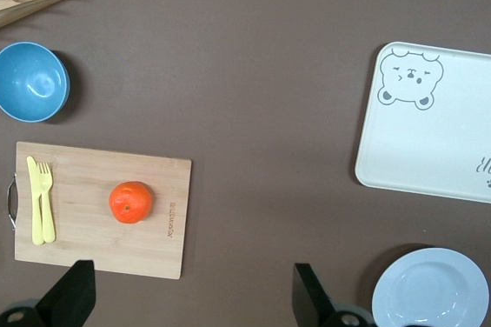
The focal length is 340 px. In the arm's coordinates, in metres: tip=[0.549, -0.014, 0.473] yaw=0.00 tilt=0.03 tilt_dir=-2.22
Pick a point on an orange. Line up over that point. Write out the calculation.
Orange: at (130, 198)
Going straight down, the gripper lands at: (214, 159)
Gap right in the image ≈ -0.145 m
Gap up in the image ≈ -0.058 m
Image right, in the arm's axes = (cos(yaw), sin(yaw)) = (cos(0.00), sin(0.00)) = (1.000, 0.000)
Image up, in the arm's axes = (-sin(yaw), cos(yaw)) = (0.000, 1.000)
Move = gap right * image right + gap up * image up = -0.145 * (1.000, 0.000) + (-0.058) * (0.000, 1.000) = (-0.145, -0.058) m
Target = tip + move = (0.549, -0.014) + (-0.145, -0.058) = (0.404, -0.072) m
Distance to move = sqrt((-0.145)^2 + (-0.058)^2) = 0.156 m
Lined up to begin with (within 0.02 m)? 0.156 >= 0.02, so no
